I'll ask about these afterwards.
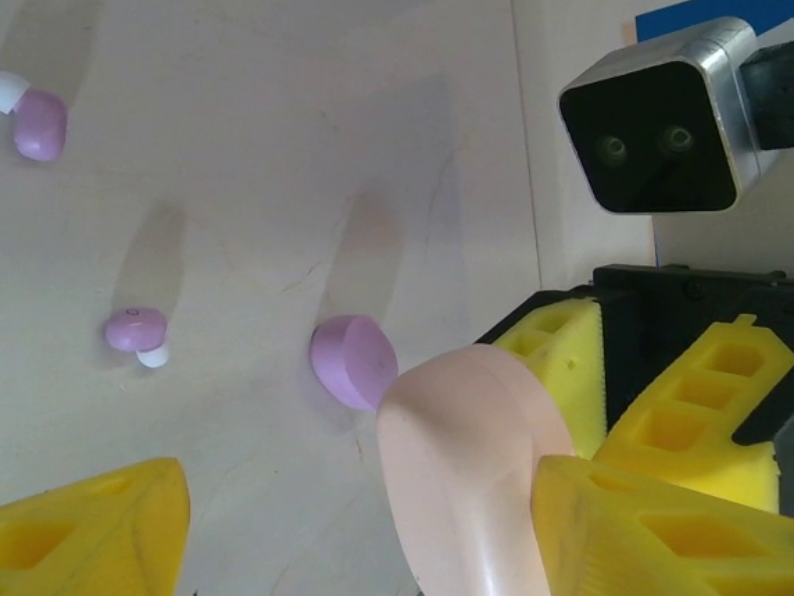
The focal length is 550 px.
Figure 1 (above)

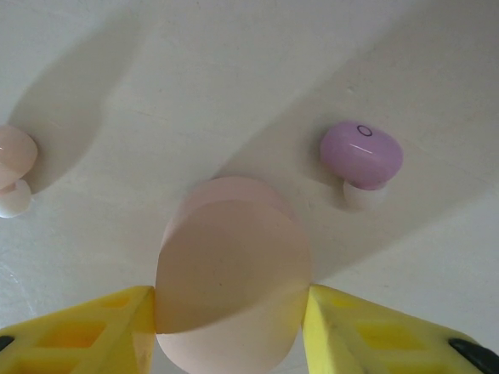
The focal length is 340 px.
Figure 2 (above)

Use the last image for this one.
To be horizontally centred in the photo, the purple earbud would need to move left.
